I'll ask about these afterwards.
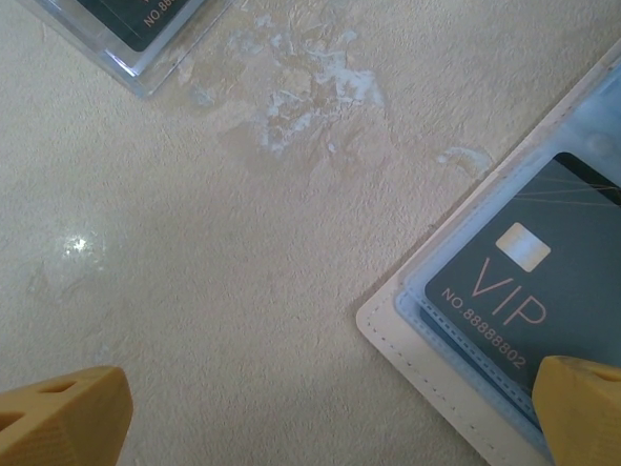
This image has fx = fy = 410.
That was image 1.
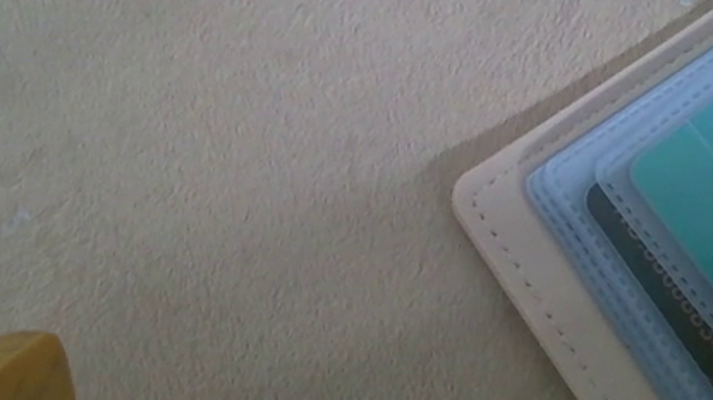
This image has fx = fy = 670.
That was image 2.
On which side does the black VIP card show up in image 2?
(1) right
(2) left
1
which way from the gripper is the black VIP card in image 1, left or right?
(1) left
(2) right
2
